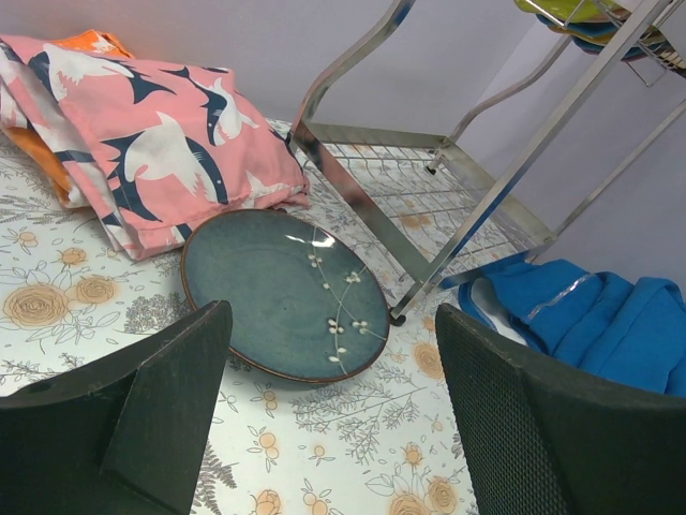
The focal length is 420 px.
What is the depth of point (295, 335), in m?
0.386
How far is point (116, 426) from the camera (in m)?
0.074
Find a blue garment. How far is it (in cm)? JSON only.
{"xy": [617, 329], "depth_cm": 50.8}
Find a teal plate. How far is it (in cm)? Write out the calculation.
Position in the image: (308, 305)
Edge pixels: (185, 246), (383, 345)
Span in pixels = sqrt((383 - 185)^2 + (345 - 246)^2) = 221 px
Actual span ≈ 20.5 cm
Depth = focal length * actual span / span in pixels = 420 * 20.5 / 221 = 39.0 cm
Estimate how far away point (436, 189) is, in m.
0.798
